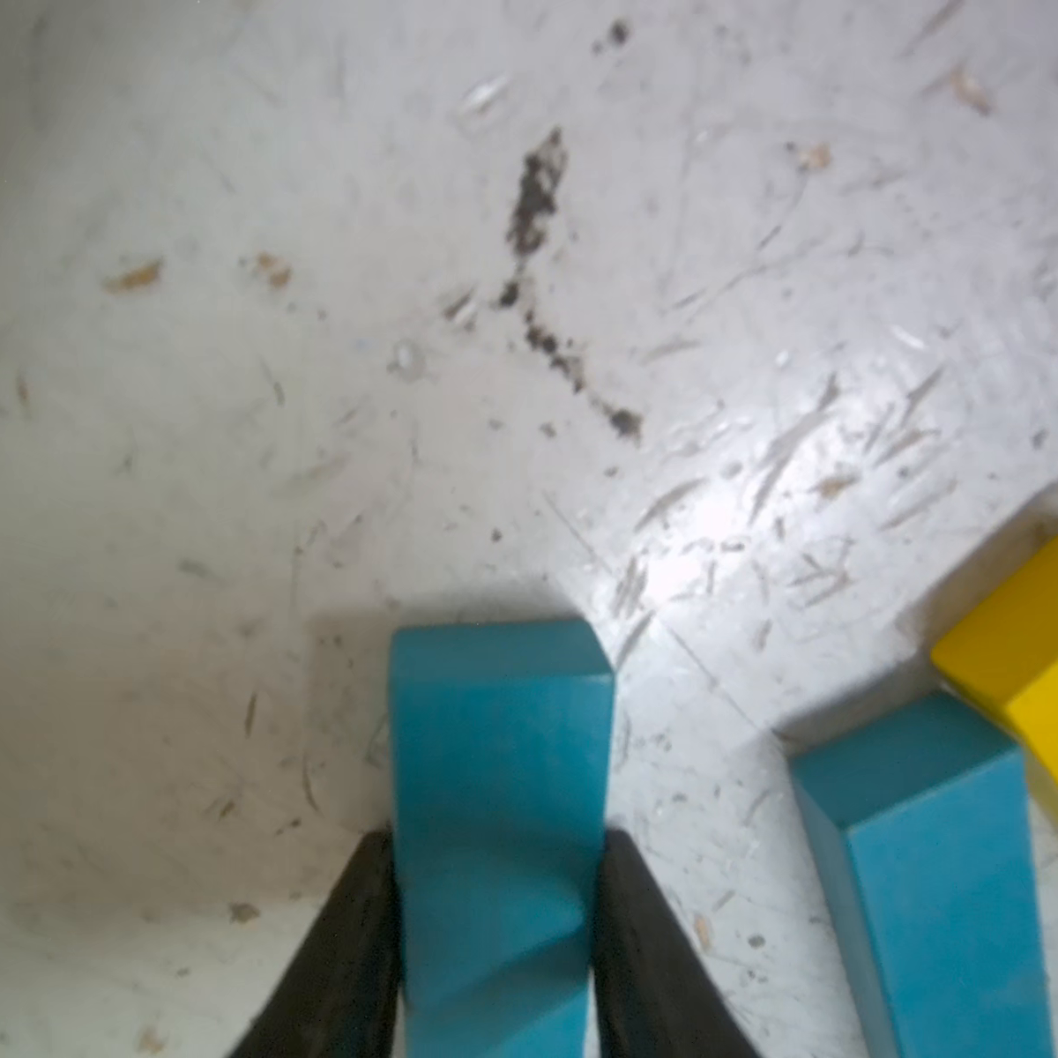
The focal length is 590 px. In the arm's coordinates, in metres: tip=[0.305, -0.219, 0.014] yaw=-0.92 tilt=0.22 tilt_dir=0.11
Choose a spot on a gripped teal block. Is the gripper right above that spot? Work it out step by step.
Gripped teal block: at (501, 779)
Where the gripper would land: (497, 860)
Offset right in the image ≈ -0.002 m
Offset up in the image ≈ 0.023 m
Image right, in the arm's axes = (cos(yaw), sin(yaw)) = (cos(-0.92), sin(-0.92)) = (0.606, -0.796)
Image up, in the arm's axes = (-sin(yaw), cos(yaw)) = (0.796, 0.606)
Move = offset right · image right + offset up · image up = -0.002 · (0.606, -0.796) + 0.023 · (0.796, 0.606) = (0.017, 0.016) m
New position = tip + move = (0.305, -0.219) + (0.017, 0.016) = (0.322, -0.203) m
Length of the move = √(0.017² + 0.016²) = 0.023 m
Lined up (within 0.02 m)? 0.023 ≥ 0.02, so no
